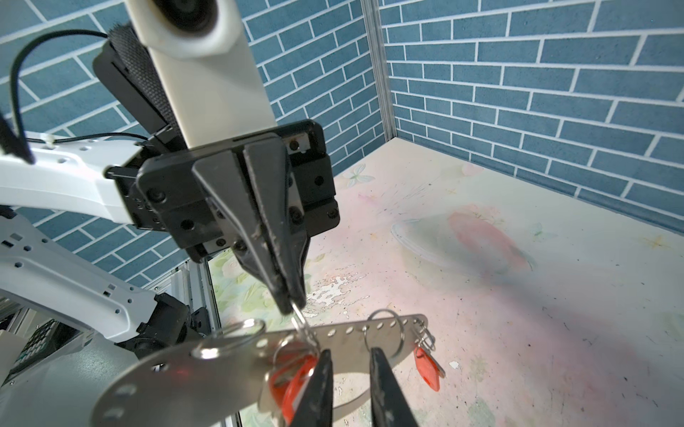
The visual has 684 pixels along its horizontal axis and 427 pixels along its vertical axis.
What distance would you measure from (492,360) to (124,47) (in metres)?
0.473

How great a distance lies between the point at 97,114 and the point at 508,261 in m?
0.829

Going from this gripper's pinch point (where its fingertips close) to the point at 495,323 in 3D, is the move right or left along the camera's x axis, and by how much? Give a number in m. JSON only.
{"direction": "right", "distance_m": 0.227}

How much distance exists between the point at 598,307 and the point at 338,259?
0.432 metres

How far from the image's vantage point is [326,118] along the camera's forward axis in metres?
0.743

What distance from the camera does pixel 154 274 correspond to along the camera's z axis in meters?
0.662

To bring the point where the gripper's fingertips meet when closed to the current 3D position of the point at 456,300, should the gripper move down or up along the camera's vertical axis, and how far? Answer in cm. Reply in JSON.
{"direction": "down", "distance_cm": 7.2}

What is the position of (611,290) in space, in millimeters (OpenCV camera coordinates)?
(393, 92, 359)

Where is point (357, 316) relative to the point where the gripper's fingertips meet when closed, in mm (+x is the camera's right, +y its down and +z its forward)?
(19, 108, 345)

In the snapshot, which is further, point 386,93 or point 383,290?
point 386,93

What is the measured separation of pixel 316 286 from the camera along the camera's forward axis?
0.509m

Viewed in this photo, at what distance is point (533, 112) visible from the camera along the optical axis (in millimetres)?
487

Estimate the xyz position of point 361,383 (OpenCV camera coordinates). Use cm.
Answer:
(2.0, 22.6, 36.4)

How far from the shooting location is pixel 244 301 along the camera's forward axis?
0.535 meters

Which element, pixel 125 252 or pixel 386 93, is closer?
pixel 125 252

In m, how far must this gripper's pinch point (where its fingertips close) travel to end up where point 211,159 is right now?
0.100

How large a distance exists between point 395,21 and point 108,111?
0.691 meters

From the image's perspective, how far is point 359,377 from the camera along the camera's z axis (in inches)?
14.54

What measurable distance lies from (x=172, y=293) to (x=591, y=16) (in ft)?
3.166

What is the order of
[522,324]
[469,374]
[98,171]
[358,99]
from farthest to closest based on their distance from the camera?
[358,99]
[522,324]
[469,374]
[98,171]

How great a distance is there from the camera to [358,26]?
2.225 feet

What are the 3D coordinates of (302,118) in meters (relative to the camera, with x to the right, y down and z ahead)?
(-0.131, -0.288, 0.702)

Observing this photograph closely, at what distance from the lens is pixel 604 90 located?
38.6cm

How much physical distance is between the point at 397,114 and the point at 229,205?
83.4 cm

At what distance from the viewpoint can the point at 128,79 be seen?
14.7cm

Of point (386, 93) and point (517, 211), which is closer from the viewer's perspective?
point (517, 211)

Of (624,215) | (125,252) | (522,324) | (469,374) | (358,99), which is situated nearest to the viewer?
(469,374)
